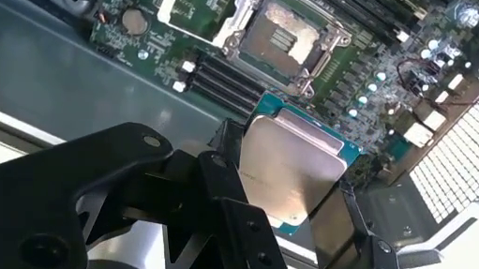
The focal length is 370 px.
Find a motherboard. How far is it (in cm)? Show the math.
Pixel: (320, 31)
Edge pixels: (106, 54), (465, 54)
Apparent size = 465 - 106 = 359 px
Actual size ≈ 31.9 cm
Depth = focal length * actual size / apparent size = 370 * 31.9 / 359 = 32.9 cm
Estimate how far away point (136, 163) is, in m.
0.091
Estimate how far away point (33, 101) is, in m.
0.228
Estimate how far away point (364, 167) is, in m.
0.391
